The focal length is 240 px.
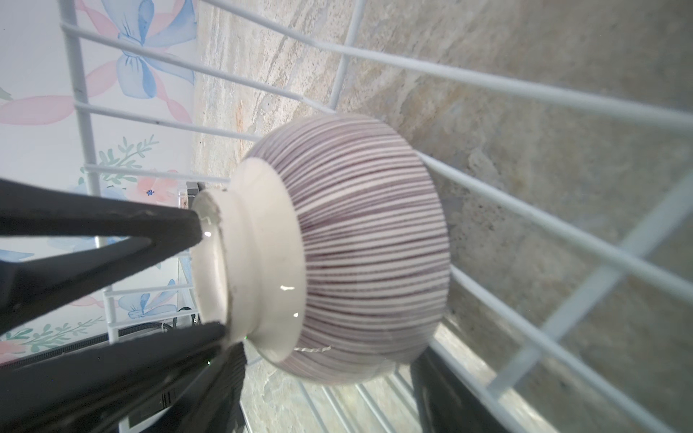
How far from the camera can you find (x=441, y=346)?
0.110 meters

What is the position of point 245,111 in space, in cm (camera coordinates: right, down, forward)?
(-8.4, -9.9, 24.6)

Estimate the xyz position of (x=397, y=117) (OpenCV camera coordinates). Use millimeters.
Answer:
(34, -45, 117)

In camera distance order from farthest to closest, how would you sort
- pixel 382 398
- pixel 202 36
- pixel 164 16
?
pixel 164 16 → pixel 202 36 → pixel 382 398

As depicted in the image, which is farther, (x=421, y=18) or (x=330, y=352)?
(x=421, y=18)

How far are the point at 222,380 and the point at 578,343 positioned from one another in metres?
0.112

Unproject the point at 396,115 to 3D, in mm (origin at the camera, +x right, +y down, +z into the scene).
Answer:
(33, -46, 118)

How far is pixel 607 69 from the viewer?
6.7 cm

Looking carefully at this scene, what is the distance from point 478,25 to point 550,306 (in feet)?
0.314

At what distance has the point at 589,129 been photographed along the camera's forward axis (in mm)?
71

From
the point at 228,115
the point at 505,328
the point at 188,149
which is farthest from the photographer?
the point at 188,149

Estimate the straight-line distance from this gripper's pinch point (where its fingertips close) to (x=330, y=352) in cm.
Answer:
2.5

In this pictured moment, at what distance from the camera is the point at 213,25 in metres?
0.295

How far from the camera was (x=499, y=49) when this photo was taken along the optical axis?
0.085 metres

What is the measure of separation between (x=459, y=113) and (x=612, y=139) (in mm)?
44

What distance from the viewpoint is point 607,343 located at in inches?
2.81

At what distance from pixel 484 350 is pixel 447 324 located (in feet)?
0.050

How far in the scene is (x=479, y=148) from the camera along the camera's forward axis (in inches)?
3.63

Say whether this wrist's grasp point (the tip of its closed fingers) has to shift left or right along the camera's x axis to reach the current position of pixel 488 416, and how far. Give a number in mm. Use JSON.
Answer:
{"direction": "right", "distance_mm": 39}

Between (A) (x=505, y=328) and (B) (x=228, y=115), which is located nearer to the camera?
(A) (x=505, y=328)

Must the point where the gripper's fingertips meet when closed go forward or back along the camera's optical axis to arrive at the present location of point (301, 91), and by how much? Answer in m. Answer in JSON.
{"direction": "forward", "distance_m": 0.080}

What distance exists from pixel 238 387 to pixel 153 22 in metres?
0.505

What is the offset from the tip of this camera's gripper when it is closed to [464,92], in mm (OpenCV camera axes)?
(54, -96, 0)

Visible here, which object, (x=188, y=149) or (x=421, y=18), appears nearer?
(x=421, y=18)

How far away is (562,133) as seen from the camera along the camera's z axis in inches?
2.95

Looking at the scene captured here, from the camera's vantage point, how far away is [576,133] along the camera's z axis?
2.85 inches

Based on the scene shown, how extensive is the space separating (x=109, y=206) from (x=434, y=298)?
9.9 cm
